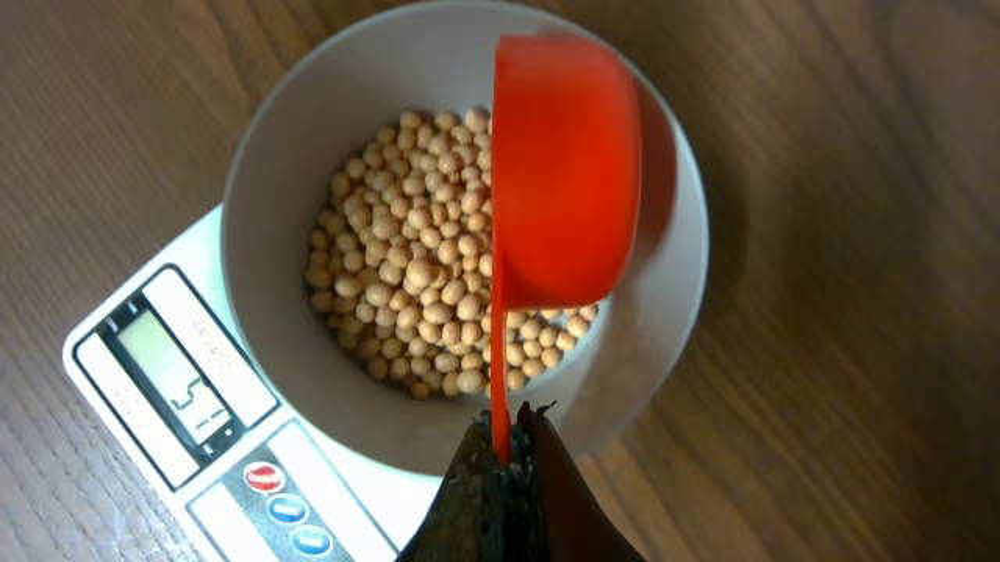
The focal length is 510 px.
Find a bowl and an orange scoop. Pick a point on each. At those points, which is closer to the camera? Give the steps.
Bowl: pixel (408, 61), depth ≈ 14.0 cm
Orange scoop: pixel (567, 141), depth ≈ 9.6 cm
Depths: 9.6 < 14.0
Answer: orange scoop
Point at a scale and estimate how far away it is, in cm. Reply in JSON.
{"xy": [275, 497], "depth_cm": 18.3}
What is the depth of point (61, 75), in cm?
21.1
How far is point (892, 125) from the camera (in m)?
0.213
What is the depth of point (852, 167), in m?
0.211
